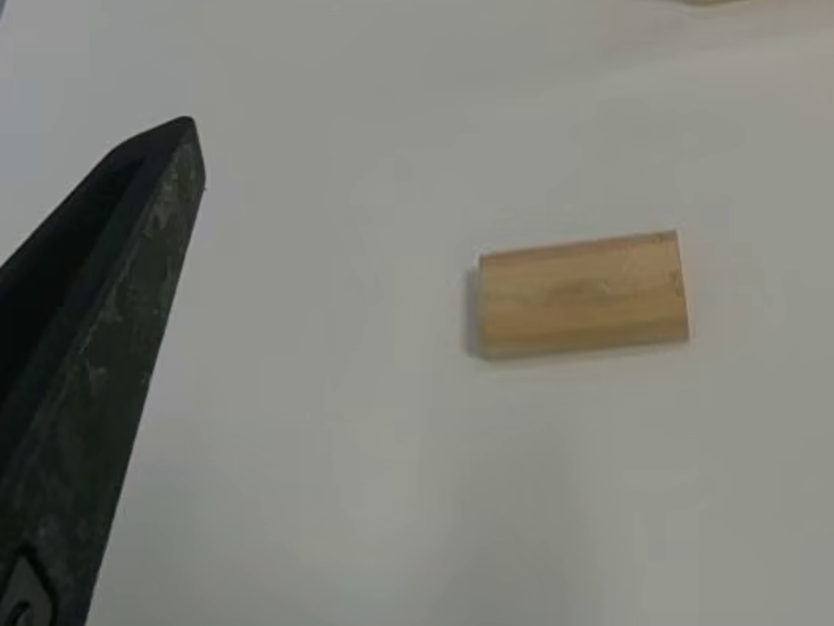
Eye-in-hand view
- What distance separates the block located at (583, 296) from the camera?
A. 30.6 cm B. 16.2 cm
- A.
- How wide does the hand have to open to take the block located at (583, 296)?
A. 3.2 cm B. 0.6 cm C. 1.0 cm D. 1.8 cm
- A.
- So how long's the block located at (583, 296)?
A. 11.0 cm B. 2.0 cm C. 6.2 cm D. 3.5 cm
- C.
